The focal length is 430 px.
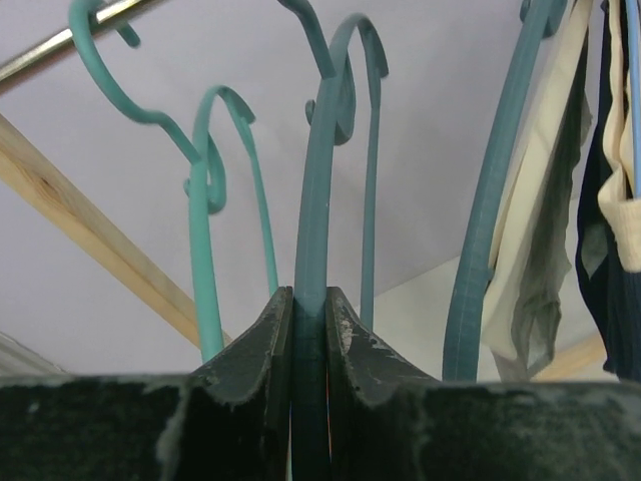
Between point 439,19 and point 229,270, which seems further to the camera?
point 229,270

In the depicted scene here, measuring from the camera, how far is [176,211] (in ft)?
1.76

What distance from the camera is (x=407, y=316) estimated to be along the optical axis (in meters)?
0.68

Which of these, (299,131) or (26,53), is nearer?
(26,53)

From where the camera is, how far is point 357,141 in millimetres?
541

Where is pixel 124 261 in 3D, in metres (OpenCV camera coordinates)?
(-0.113, 0.012, 0.247)

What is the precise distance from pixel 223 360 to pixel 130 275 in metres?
0.19

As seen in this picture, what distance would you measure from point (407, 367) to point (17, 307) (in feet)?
2.09

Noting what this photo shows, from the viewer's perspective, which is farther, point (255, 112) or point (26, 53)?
point (255, 112)

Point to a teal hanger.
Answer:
[315, 190]

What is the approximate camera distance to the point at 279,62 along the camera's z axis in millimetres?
460

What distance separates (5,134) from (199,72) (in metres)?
0.28

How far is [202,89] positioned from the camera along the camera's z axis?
0.46 metres

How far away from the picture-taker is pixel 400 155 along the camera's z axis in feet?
1.87

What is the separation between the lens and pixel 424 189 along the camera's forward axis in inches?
24.18

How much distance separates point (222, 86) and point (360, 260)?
32.9 centimetres

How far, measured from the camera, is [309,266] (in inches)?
5.30

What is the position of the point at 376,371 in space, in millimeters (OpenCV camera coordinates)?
(10, 24, 79)
